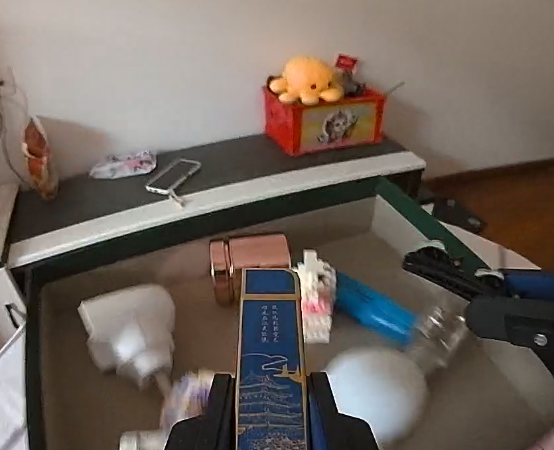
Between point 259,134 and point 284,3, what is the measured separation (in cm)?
43.4

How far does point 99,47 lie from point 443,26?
1208 mm

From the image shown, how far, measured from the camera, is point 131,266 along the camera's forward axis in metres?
0.271

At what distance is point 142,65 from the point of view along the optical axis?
1.051 m

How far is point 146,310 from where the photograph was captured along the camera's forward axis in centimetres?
22.1

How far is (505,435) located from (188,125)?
1176 mm

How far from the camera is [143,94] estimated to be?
109.9 cm

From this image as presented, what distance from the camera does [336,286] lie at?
276 mm

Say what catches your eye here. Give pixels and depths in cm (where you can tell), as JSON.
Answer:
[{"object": "low dark-topped cabinet", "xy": [222, 182], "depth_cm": 105.6}, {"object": "grey tray", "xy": [56, 348], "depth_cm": 22.9}, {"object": "phone", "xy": [172, 176], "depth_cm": 107.7}, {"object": "rose-gold case", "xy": [249, 259]}, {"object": "white pump bottle", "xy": [129, 335], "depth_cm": 20.9}]

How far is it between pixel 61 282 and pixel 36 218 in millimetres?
850

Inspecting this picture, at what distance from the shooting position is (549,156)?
212.3cm

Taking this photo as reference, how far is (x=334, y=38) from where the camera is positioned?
48.70 inches

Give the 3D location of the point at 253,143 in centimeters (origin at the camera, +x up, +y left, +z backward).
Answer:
(25.2, 7.2, -124.8)

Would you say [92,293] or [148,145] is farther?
[148,145]

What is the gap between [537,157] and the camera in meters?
2.064

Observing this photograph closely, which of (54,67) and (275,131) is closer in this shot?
(54,67)

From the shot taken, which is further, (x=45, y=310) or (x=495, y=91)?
(x=495, y=91)

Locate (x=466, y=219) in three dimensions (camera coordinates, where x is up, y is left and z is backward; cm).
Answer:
(4.3, -80.9, -162.0)
